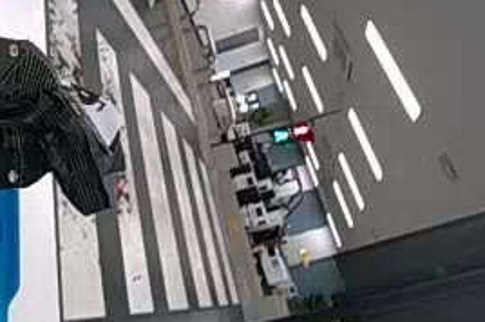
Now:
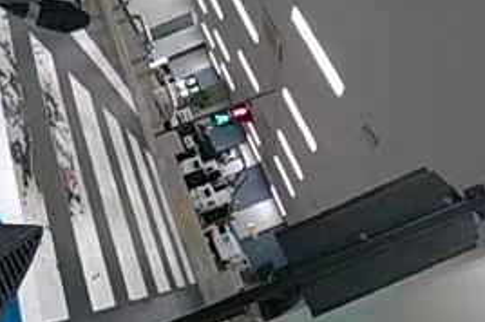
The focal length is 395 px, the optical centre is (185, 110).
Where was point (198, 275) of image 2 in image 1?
[242, 296]
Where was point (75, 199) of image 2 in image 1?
[123, 197]
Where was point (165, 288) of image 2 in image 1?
[207, 303]
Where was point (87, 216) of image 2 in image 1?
[134, 216]
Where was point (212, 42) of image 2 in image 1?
[277, 59]
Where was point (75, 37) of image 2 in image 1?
[140, 40]
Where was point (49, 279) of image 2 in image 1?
[89, 273]
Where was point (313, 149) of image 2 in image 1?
[379, 177]
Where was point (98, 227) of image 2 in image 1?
[145, 231]
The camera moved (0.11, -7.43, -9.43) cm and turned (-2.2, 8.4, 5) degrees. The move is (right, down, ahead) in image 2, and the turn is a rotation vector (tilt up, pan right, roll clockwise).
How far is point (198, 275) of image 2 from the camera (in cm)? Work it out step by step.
In image 1: (242, 296)
Lens distortion: small
Corrected for the turn = (242, 296) rotated by (2.2, -8.4, -5) degrees = (198, 273)
Disparity in y = 273 - 275 = -2 px, too small to triangulate
Depth ≈ 648.6 cm
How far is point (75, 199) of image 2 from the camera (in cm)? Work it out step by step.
In image 1: (123, 197)
Lens distortion: small
Corrected for the turn = (123, 197) rotated by (2.2, -8.4, -5) degrees = (70, 192)
Disparity in y = 192 - 199 = -7 px, too small to triangulate
Depth ≈ 285.1 cm
